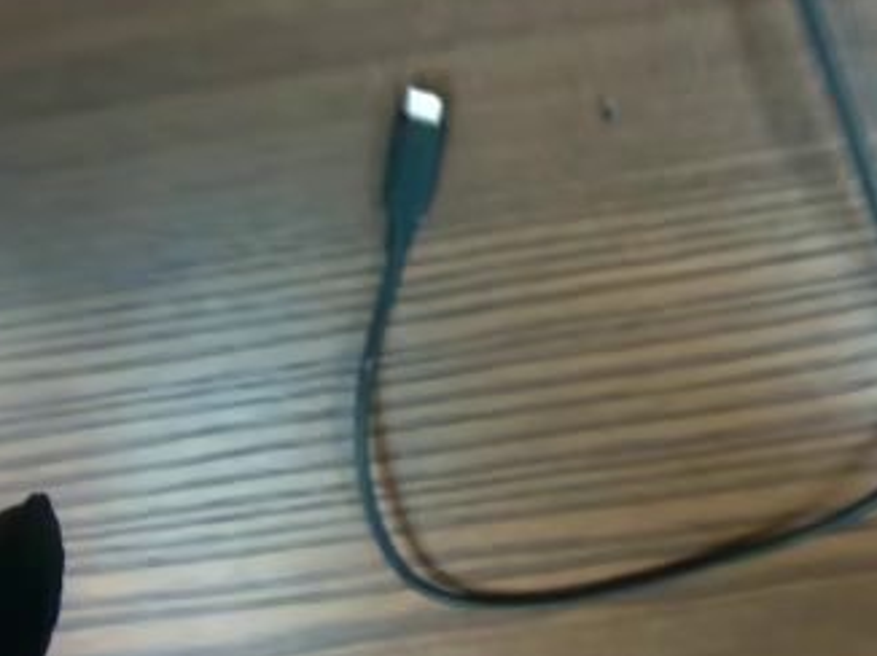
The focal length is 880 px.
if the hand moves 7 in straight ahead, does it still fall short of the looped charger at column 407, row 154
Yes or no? No
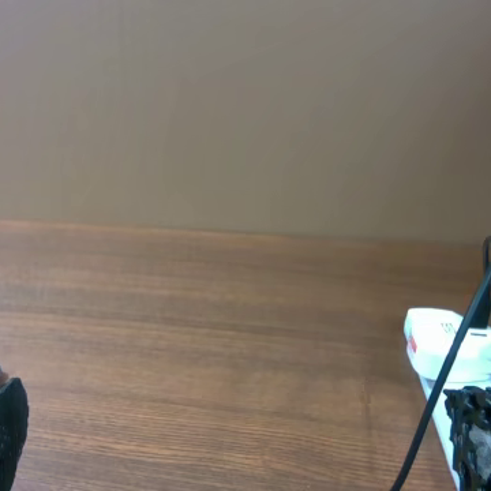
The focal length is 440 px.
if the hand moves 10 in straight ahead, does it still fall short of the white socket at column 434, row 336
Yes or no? No
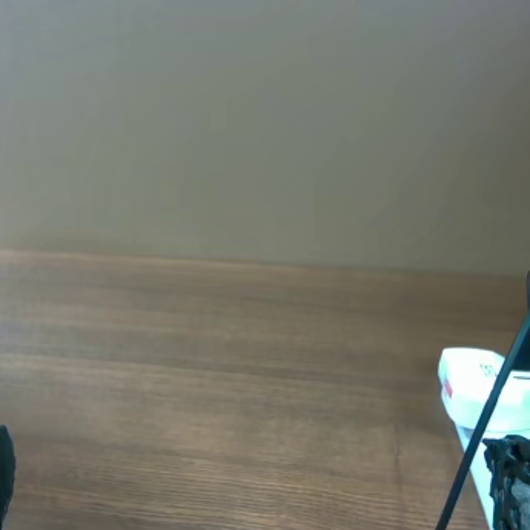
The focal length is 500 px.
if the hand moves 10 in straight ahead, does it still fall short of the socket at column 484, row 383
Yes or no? No
